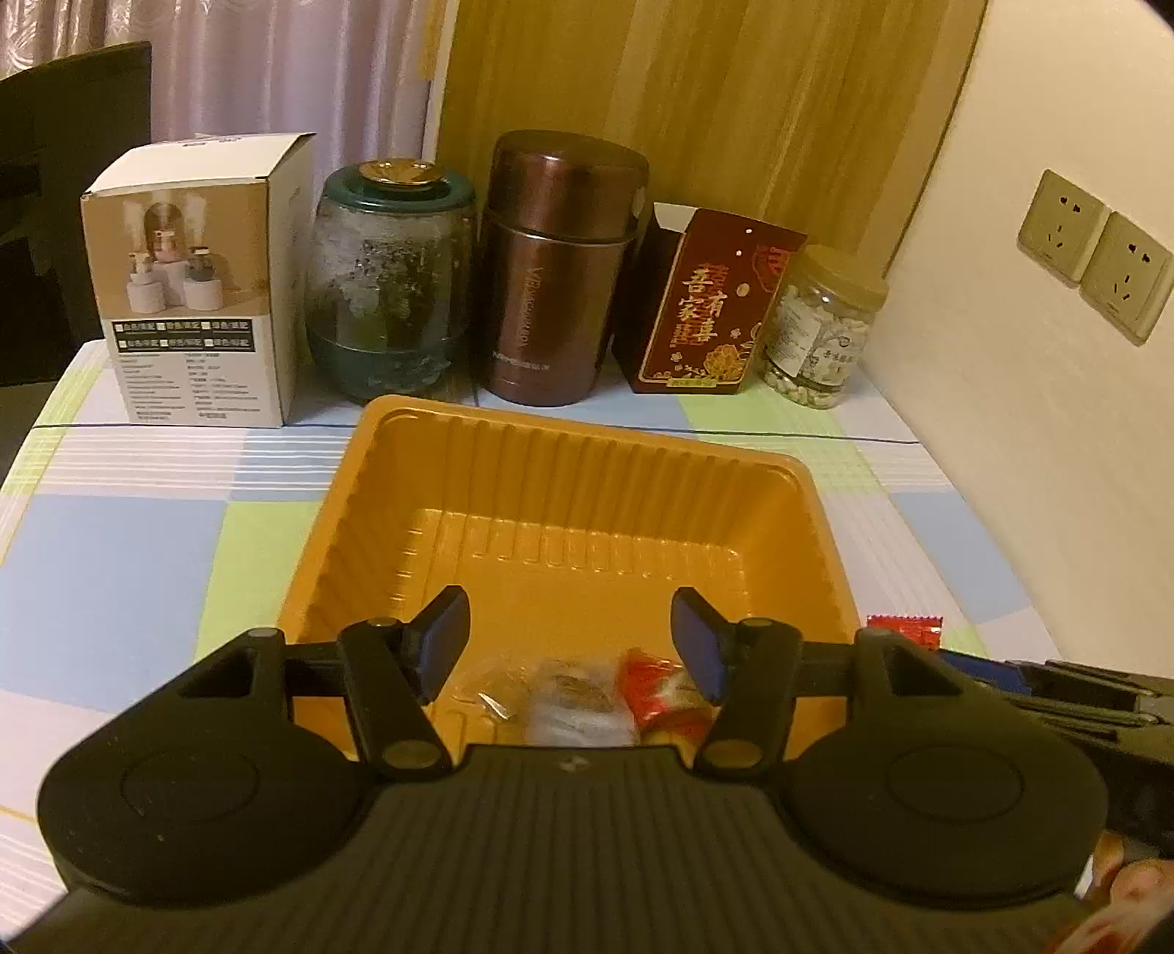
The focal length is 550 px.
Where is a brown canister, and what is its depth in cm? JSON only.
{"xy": [564, 200], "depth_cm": 33.0}
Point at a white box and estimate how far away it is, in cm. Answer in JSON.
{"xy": [197, 230], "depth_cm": 23.8}
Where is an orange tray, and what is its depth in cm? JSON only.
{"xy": [569, 531], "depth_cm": 34.5}
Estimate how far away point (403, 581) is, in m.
0.29
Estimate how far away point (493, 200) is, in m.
0.35
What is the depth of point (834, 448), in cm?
47.5
